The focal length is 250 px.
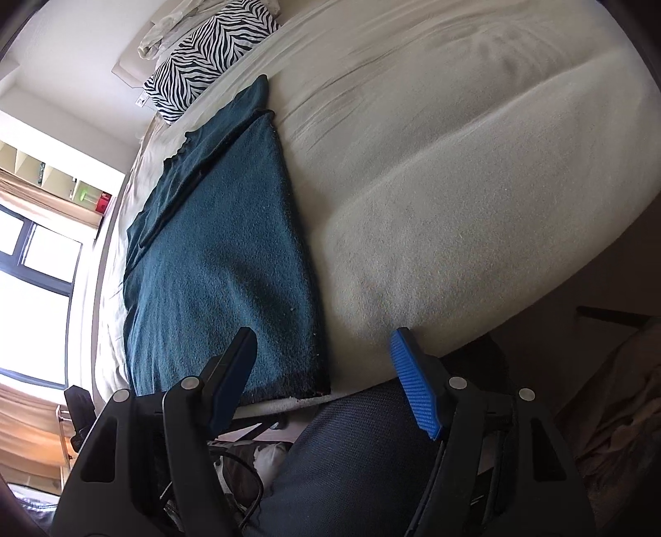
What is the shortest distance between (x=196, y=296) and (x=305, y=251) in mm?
173

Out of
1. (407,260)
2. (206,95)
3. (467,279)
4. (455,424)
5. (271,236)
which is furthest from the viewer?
(206,95)

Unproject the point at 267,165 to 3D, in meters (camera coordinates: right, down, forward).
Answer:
(-0.065, -0.118, 0.276)

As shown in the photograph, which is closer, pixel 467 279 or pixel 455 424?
pixel 455 424

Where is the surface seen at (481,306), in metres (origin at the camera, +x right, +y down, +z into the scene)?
(0.091, 0.023, 0.126)

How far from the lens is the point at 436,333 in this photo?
0.138 metres

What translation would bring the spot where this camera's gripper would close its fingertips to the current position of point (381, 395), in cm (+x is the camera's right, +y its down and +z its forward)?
(3.7, 4.6, 1.8)

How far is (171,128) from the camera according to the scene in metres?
0.746

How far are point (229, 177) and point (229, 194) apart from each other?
3.4 cm

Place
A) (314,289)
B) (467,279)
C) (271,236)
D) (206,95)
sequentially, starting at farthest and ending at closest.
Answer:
(206,95), (271,236), (314,289), (467,279)

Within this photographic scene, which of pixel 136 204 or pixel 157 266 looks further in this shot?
pixel 136 204

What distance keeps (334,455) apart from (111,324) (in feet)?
2.370

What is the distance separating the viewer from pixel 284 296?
0.673 ft

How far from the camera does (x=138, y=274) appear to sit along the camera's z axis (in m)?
0.461

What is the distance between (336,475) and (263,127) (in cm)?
39.2

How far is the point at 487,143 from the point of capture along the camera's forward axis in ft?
0.473

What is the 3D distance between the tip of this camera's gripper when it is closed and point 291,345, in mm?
59

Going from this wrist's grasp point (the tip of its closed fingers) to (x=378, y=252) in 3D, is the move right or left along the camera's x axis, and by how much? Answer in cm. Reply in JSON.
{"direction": "right", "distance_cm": 3.8}

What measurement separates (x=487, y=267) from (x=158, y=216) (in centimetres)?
52.5

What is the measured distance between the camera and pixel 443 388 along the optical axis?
7.3 cm

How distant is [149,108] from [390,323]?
2.586 m

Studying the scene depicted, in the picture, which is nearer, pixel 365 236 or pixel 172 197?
pixel 365 236

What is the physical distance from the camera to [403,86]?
0.210 metres

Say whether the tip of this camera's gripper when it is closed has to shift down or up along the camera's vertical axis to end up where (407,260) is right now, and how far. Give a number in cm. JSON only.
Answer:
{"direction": "up", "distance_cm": 4.1}

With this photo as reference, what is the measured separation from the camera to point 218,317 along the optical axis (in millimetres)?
262

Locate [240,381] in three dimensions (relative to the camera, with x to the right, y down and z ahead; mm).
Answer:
(-33, 45, 91)

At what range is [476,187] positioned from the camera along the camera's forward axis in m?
0.144
